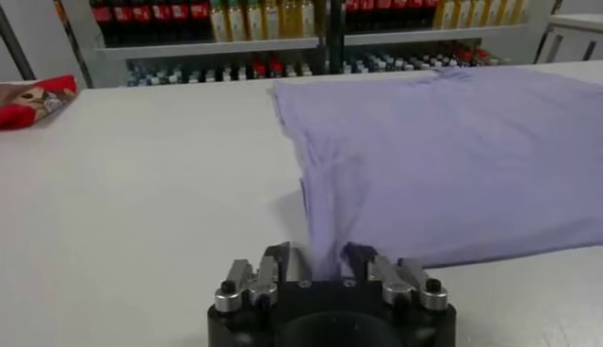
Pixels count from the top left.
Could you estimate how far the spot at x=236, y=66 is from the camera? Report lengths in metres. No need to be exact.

1.42

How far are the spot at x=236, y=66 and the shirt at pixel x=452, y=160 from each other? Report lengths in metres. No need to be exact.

1.28

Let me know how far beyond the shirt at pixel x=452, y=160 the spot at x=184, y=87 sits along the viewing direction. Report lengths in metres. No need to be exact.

0.22

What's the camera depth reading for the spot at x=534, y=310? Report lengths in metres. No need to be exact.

0.20

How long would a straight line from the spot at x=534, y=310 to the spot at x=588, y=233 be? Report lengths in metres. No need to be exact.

0.10

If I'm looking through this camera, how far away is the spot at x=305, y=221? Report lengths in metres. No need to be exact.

0.27

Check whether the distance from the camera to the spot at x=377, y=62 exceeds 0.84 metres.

Yes

